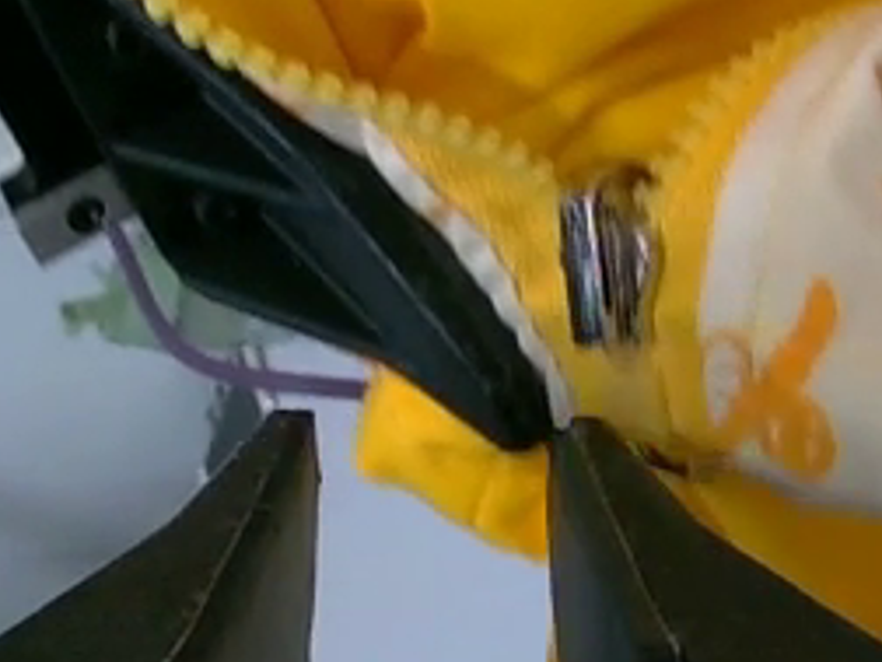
(1) Quick check: width of the silver zipper slider?
Solution: Approximately 10 millimeters.
(2) Give me a length estimate for the silver zipper slider.
Solution: I'd guess 17 millimeters.
(3) How much distance separates the camera from the silver zipper slider?
Solution: It's about 141 millimeters away.
